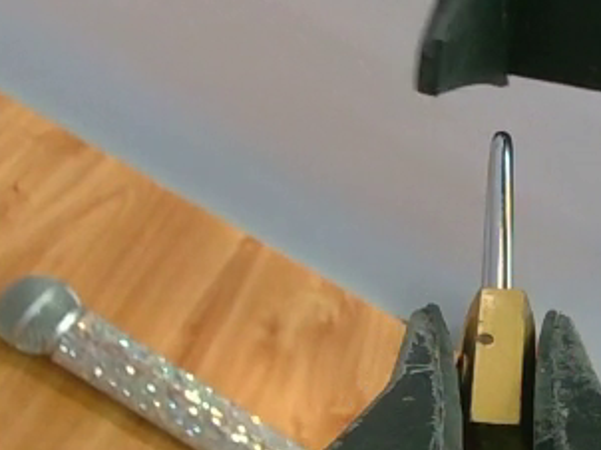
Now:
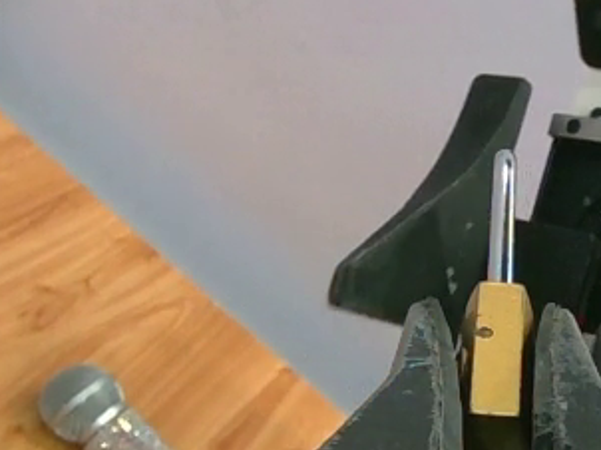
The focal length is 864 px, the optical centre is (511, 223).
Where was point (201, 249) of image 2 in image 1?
[133, 131]
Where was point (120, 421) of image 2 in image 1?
[82, 325]
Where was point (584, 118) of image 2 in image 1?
moved
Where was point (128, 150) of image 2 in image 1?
[27, 38]
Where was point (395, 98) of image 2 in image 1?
out of view
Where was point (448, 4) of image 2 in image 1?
out of view
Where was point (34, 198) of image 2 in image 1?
out of view
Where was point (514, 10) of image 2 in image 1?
out of view
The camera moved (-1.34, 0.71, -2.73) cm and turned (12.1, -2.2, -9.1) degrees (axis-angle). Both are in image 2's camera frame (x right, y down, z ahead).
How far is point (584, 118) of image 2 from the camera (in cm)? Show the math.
Same point in image 1: it moved, so can't triangulate
Depth ≈ 32.4 cm
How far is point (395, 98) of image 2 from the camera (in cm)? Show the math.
Same point in image 1: out of view, so can't triangulate
Depth ≈ 80.7 cm
